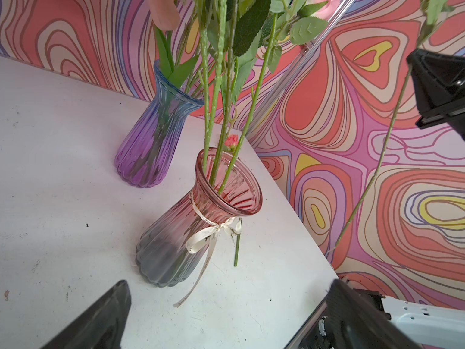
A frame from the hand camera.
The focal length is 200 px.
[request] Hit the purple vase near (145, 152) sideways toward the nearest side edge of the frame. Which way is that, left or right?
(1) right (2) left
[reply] (2)
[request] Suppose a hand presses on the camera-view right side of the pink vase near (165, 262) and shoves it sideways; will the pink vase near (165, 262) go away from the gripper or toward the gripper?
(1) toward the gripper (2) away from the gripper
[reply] (2)
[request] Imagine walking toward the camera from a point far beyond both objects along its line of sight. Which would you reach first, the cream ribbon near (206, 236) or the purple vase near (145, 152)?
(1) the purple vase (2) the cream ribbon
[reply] (1)
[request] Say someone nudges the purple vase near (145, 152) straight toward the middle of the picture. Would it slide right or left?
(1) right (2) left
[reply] (1)
